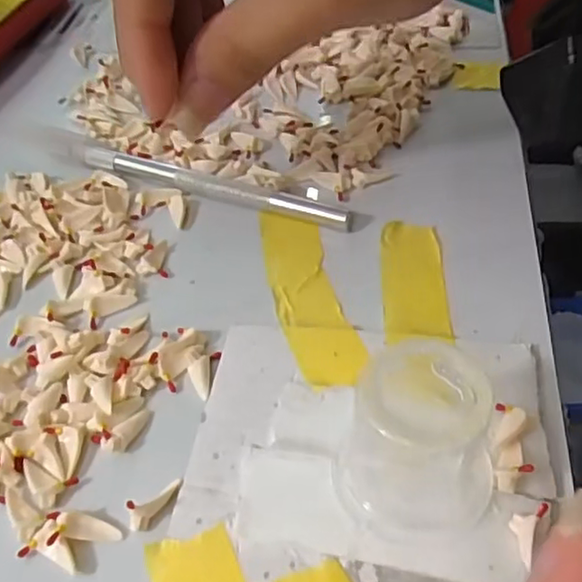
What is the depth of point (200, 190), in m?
0.225
